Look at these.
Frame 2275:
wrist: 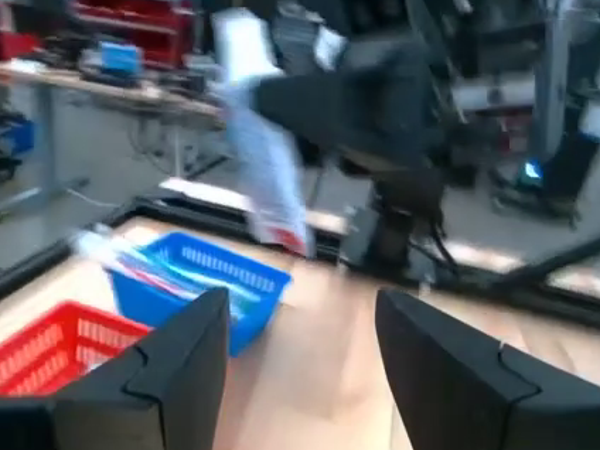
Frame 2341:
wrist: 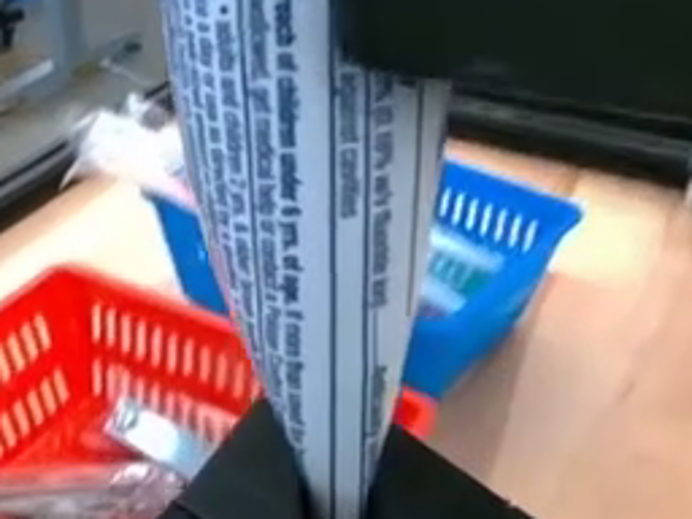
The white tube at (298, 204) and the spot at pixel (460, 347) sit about 25 cm from each other.
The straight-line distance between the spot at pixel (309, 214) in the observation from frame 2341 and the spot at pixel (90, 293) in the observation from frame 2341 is 25 cm.
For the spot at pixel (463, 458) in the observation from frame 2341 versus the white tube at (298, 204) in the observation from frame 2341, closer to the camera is the white tube at (298, 204) in the observation from frame 2341.
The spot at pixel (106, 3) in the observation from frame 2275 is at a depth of 405 cm.
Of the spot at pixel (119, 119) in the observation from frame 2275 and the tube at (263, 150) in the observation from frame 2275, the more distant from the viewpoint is the spot at pixel (119, 119) in the observation from frame 2275.
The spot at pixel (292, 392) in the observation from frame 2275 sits 39 cm from the camera.
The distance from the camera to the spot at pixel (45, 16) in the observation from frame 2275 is 218 cm.
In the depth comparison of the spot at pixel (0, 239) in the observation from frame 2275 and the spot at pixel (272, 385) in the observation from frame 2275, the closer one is the spot at pixel (272, 385) in the observation from frame 2275.
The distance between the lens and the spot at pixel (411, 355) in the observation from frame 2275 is 9 cm.
